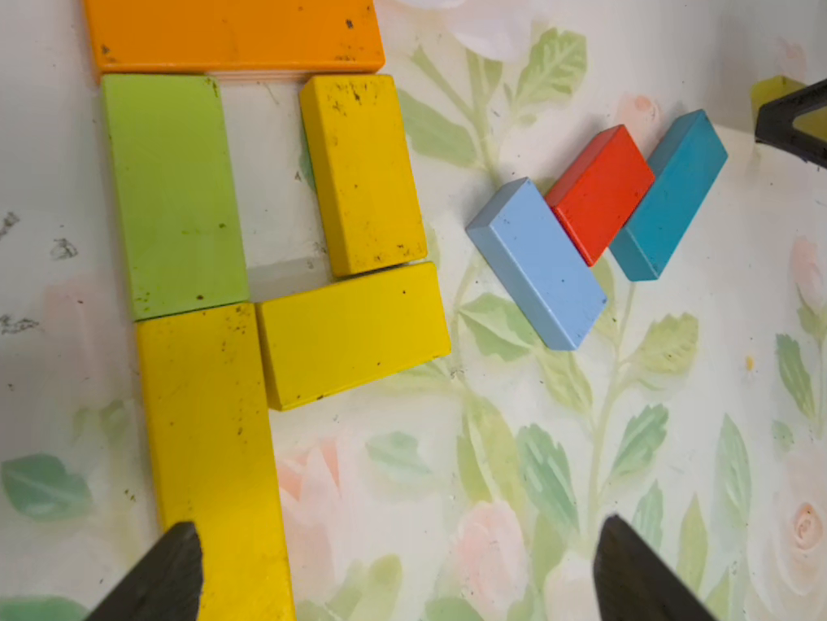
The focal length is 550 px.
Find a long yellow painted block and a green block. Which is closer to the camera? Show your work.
Long yellow painted block: at (370, 211), depth ≈ 17.4 cm
Green block: at (164, 112), depth ≈ 14.7 cm
Comparison: 14.7 < 17.4
Closer: green block
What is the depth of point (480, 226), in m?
0.204
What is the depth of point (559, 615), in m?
0.211
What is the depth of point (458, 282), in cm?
20.5
